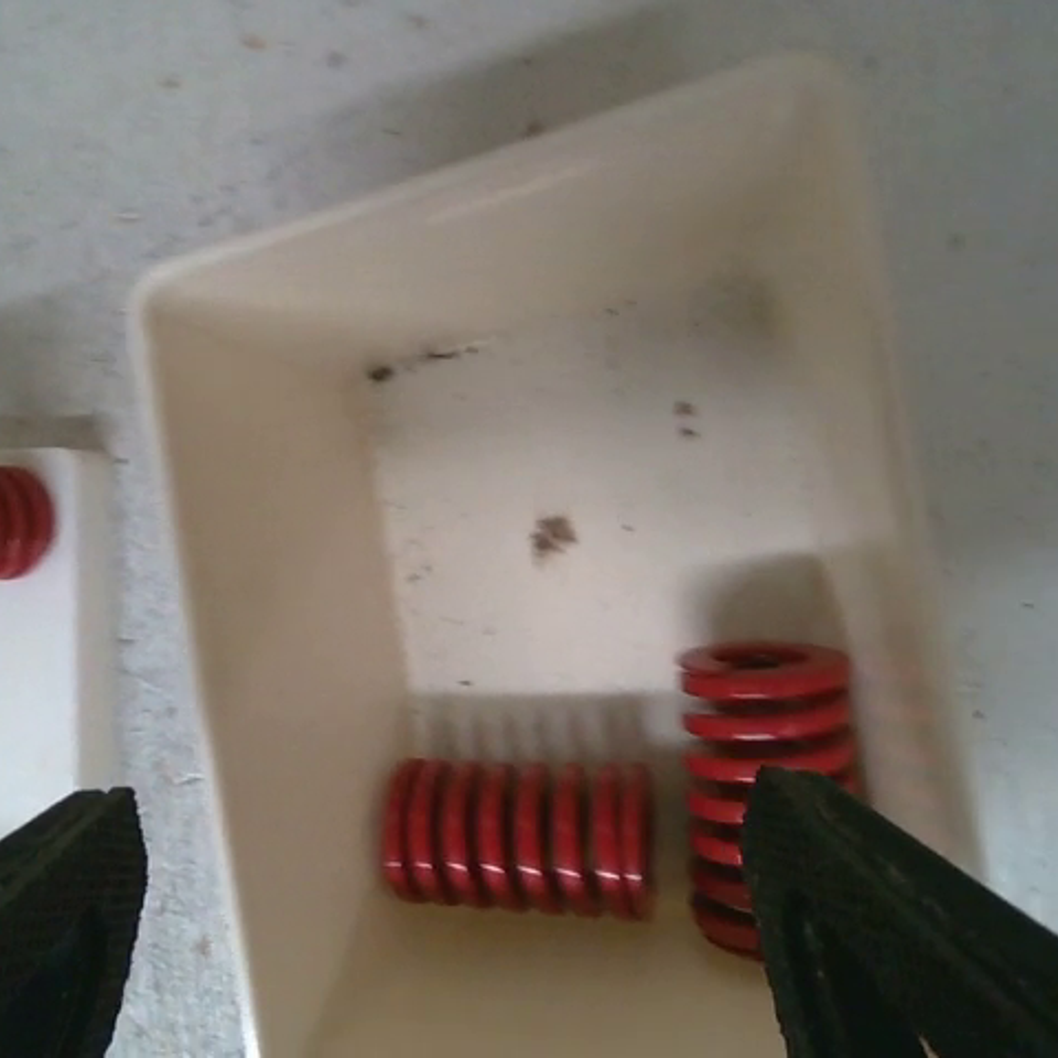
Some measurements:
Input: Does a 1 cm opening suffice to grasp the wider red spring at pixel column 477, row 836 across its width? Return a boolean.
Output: false
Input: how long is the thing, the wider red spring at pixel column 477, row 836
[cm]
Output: 5.3 cm
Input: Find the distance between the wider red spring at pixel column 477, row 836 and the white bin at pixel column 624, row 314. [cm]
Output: 11.1 cm
